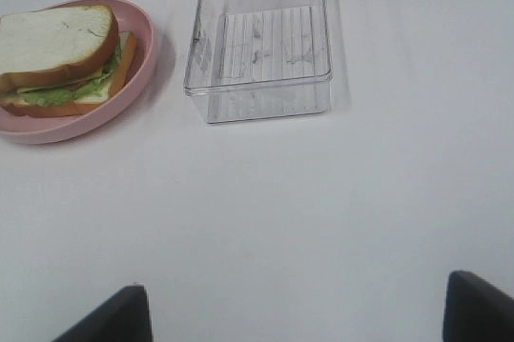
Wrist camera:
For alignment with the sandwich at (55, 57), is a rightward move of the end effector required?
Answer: no
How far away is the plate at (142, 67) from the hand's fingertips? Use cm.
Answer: ~41.1 centimeters
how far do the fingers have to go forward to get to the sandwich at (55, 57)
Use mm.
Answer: ~376 millimeters
